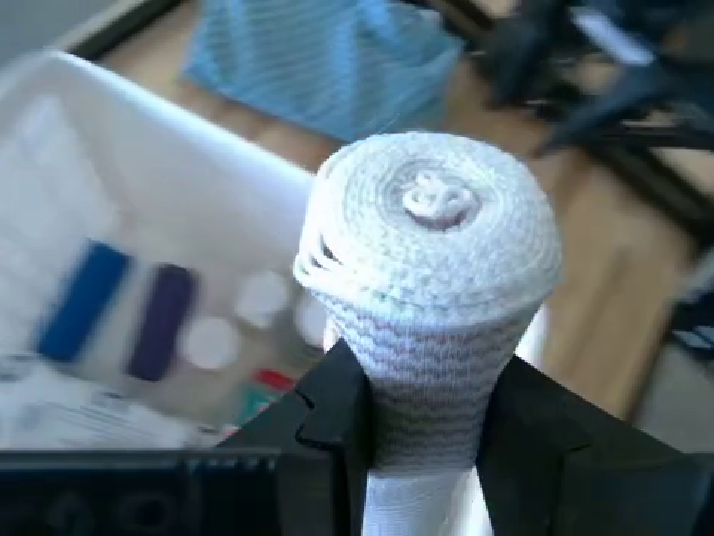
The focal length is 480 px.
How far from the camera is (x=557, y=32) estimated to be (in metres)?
0.318

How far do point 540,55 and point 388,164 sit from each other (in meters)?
0.300

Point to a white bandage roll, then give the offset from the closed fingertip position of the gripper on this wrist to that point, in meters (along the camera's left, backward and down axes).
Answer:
(430,237), offset (0.004, 0.036, -0.025)

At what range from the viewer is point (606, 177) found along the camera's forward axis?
67.9cm

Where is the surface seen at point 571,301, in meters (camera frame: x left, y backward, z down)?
(-0.272, -0.596, 0.043)

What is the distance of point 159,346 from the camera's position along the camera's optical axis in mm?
445

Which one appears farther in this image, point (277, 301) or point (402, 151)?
point (277, 301)

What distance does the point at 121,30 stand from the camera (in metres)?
0.556

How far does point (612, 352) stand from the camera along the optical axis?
0.585m

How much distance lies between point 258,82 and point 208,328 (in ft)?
0.945

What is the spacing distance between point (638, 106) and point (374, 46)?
0.395 metres

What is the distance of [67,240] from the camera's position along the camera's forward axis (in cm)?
41.9

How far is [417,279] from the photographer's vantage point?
2.66 inches

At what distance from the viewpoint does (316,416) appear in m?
0.066

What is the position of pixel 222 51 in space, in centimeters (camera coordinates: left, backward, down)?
(15.1, -55.0, -24.4)

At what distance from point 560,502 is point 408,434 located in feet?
0.097

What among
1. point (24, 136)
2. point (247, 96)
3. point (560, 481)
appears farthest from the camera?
point (247, 96)

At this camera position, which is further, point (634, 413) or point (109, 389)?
point (634, 413)
